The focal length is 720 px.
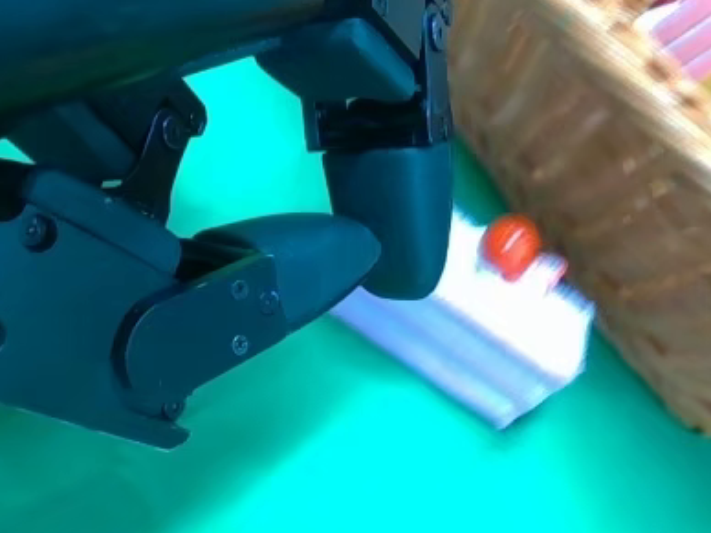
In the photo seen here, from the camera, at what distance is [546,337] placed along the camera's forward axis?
0.185 meters

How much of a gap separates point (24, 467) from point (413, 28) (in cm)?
12.8

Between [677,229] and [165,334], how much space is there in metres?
0.136

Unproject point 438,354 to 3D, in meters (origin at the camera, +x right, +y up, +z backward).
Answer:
(0.022, -0.024, -0.197)

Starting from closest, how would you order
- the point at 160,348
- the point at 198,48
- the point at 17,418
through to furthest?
the point at 198,48 < the point at 160,348 < the point at 17,418

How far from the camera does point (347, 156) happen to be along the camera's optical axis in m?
0.163

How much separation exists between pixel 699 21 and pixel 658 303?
0.097 meters

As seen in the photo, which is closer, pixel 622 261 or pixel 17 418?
pixel 17 418

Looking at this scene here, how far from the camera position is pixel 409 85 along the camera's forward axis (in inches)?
5.88

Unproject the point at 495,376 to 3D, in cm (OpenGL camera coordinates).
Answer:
(3.7, -2.9, -19.3)

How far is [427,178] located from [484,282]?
0.129 feet

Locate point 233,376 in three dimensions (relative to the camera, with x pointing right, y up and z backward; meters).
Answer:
(-0.031, -0.028, -0.187)

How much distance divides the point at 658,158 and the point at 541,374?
60 millimetres

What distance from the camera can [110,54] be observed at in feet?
0.238

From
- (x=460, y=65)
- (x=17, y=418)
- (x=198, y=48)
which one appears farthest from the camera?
(x=460, y=65)

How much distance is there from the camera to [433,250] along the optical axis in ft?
0.544

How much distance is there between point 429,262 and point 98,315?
0.086 m

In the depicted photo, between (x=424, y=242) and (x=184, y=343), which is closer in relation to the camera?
(x=184, y=343)

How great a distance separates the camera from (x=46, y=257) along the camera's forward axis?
0.301ft

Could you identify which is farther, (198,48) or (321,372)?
(321,372)

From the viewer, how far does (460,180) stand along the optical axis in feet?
0.813

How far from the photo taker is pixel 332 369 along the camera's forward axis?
0.651ft

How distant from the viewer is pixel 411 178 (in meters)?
0.159
